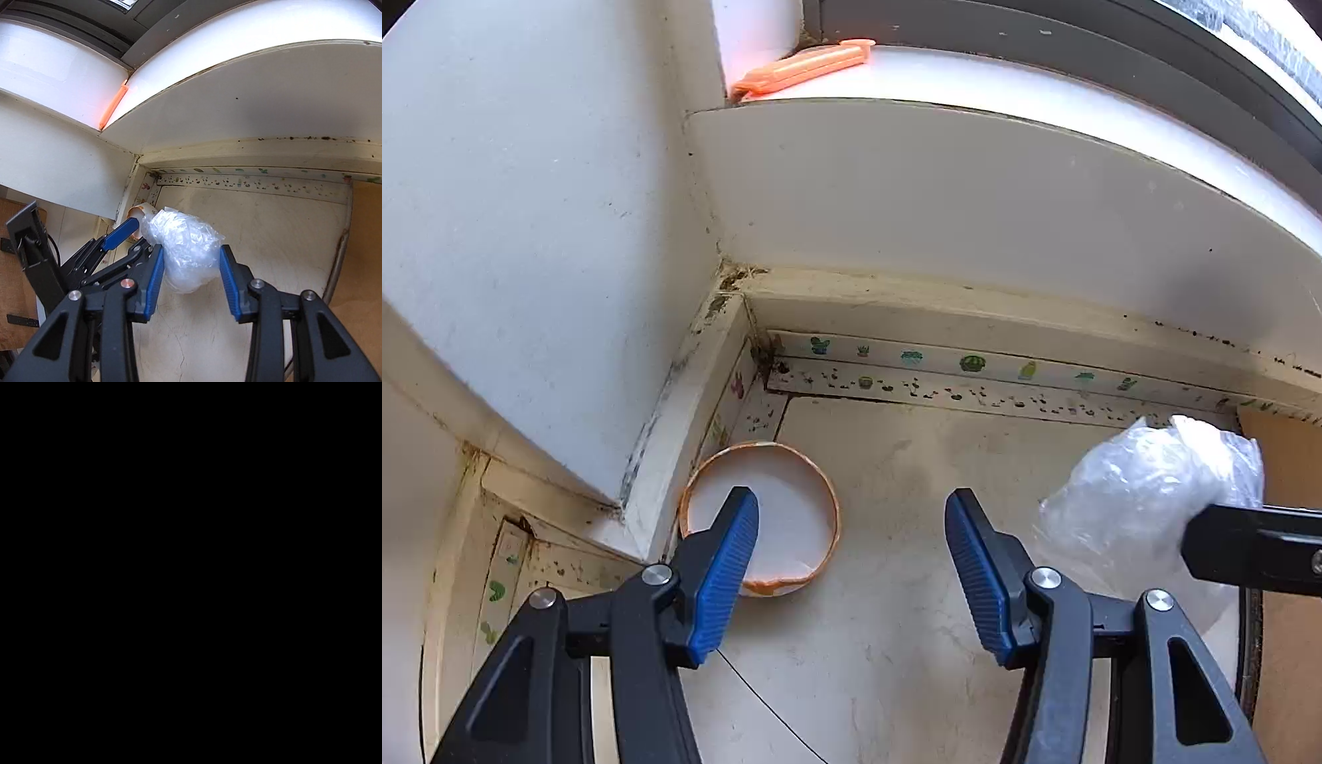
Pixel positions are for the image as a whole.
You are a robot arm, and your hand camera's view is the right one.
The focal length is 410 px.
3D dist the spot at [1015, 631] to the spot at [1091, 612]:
0.6 inches
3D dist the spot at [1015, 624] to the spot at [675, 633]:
2.5 inches
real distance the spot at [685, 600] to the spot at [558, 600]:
1.1 inches
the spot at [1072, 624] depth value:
2.3 inches
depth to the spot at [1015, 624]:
2.5 inches
